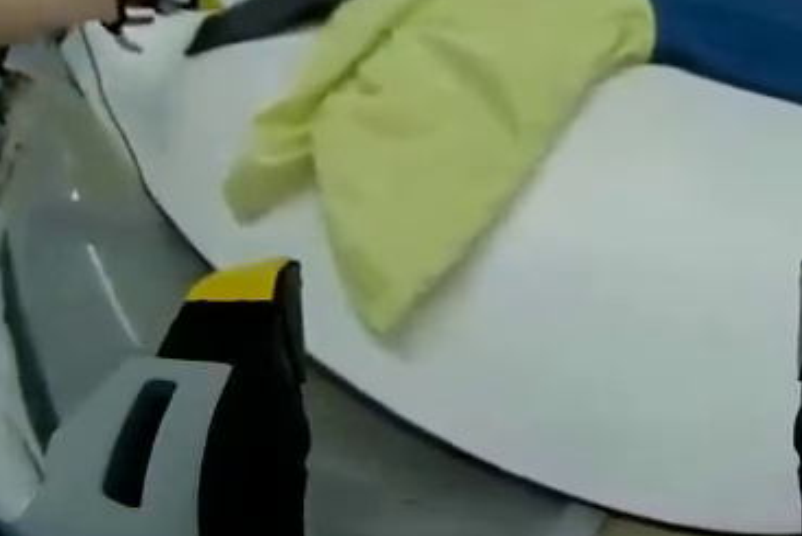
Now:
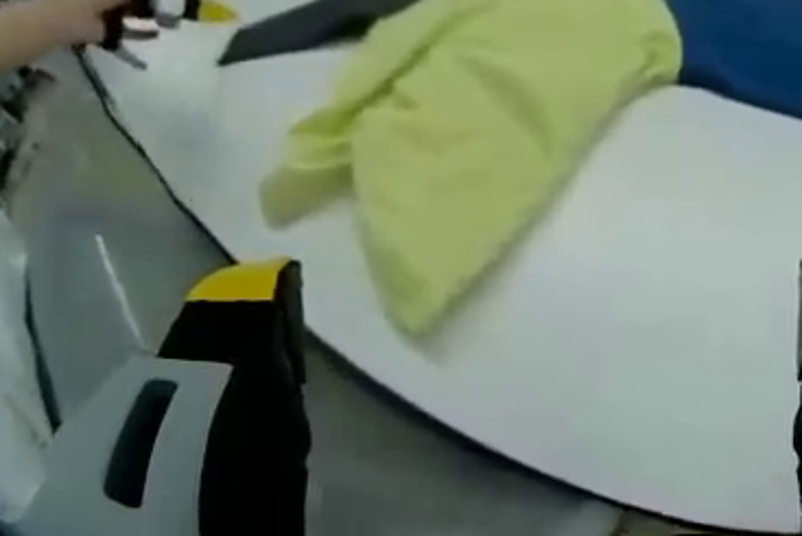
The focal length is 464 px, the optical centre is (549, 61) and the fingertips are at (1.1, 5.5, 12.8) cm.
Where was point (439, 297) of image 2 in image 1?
[405, 295]
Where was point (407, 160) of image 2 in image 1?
[371, 149]
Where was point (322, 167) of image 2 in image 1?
[286, 159]
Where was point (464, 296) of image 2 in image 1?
[431, 294]
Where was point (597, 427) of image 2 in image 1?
[575, 429]
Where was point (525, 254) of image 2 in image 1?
[494, 246]
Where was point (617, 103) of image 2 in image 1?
[588, 84]
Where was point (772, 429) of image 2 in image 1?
[770, 429]
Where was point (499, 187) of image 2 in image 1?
[466, 175]
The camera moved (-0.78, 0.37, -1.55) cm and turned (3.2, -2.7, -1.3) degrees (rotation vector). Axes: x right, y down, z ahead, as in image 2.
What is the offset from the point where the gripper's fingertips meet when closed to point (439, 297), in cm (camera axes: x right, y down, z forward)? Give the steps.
Match in image 1: (405, 295)
Lens distortion: too large to triangulate
Depth by eye ~ 22.5 cm
Right of the camera ~ -6.0 cm
Down from the camera ~ 12.8 cm
Offset = (right, down, depth) - fingertips = (-6.0, 12.8, 22.5) - (1.1, 5.5, 12.8) = (-7.1, 7.3, 9.7) cm
Between the fingers? no
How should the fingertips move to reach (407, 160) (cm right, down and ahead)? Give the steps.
Match in image 1: (371, 149)
Lens distortion: too large to triangulate
Depth by eye ~ 30.1 cm
Right of the camera ~ -9.7 cm
Down from the camera ~ 6.7 cm
Offset = (right, down, depth) - fingertips = (-9.7, 6.7, 30.1) - (1.1, 5.5, 12.8) = (-10.8, 1.2, 17.3) cm
Between the fingers? no
